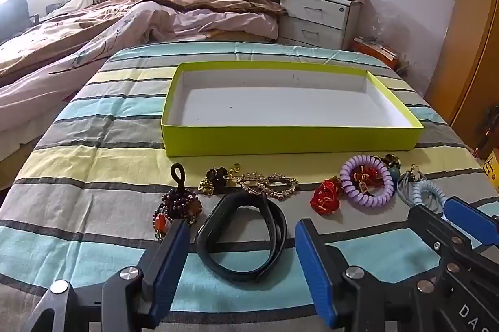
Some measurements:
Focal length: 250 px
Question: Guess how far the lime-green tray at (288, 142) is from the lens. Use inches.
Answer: It's roughly 8.7 inches from the lens.

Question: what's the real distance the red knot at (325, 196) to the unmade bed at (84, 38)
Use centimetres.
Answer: Straight line: 96.5 centimetres.

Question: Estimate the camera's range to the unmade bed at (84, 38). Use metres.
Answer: It's roughly 0.709 metres from the lens.

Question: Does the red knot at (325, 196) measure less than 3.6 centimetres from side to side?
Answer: yep

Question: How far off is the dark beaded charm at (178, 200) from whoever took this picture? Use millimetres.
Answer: The dark beaded charm at (178, 200) sits about 165 millimetres away.

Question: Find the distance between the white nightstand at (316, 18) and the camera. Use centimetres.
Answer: I'd estimate 114.1 centimetres.

